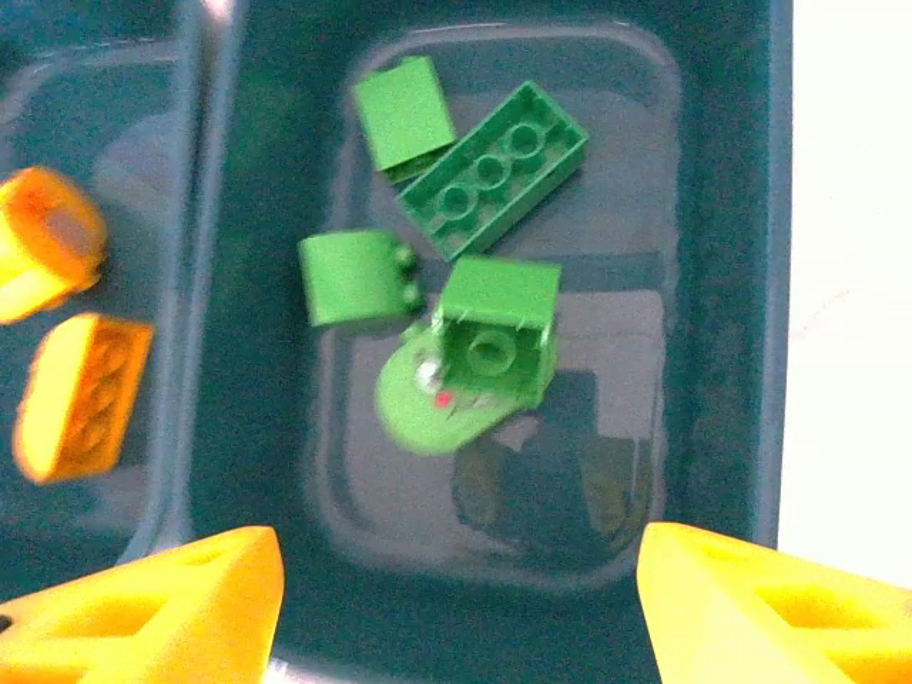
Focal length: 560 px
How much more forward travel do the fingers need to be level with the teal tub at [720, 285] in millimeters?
92 millimeters
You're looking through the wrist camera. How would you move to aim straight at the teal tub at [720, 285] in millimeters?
right by 80 millimeters / up by 14 millimeters
